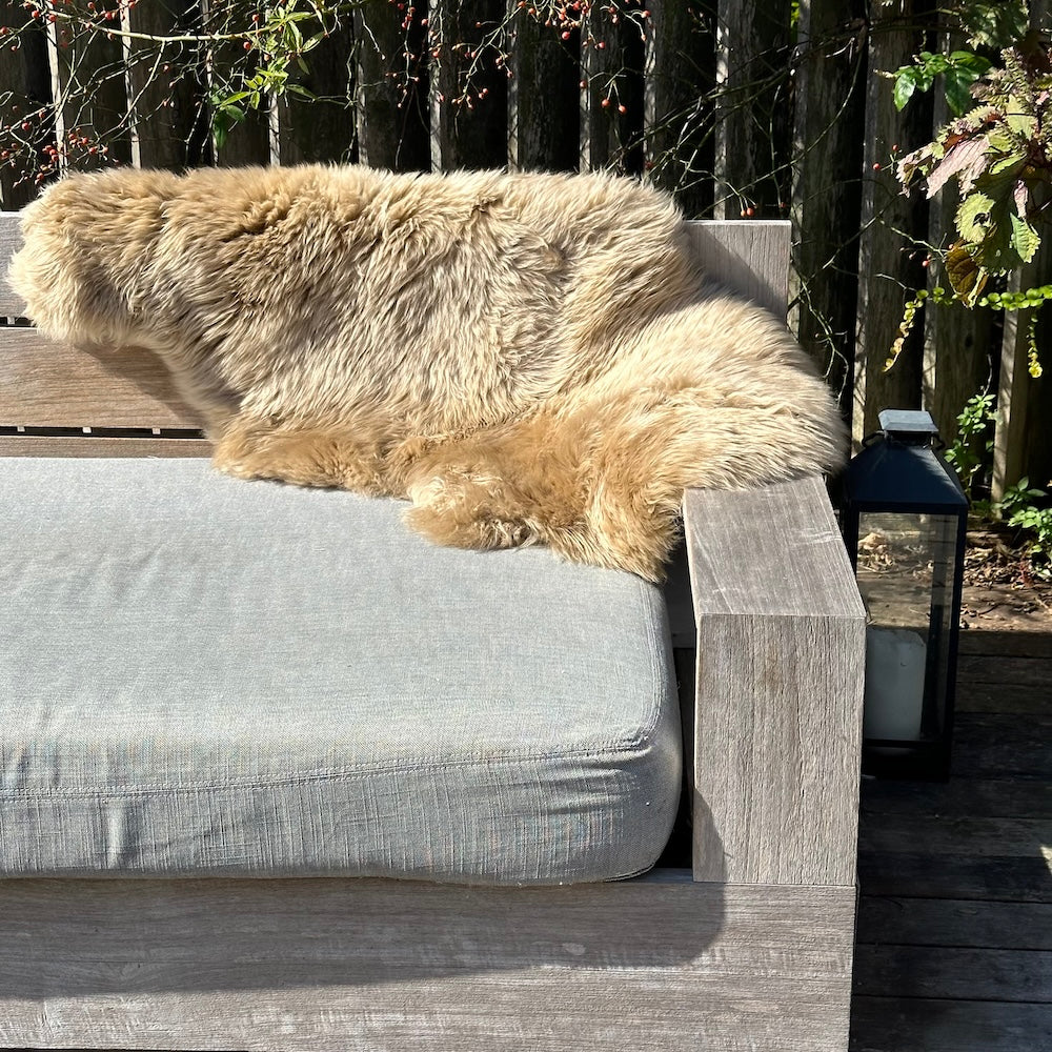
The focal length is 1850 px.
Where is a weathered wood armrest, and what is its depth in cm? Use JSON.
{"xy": [775, 686], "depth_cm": 172.8}
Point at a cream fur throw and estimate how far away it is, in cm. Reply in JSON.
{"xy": [441, 343], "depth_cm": 225.0}
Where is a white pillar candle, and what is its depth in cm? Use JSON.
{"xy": [894, 683], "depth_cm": 229.4}
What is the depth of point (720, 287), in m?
2.26
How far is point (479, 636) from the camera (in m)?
1.85
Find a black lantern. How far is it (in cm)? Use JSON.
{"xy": [906, 592], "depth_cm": 232.2}
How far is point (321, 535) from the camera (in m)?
2.10
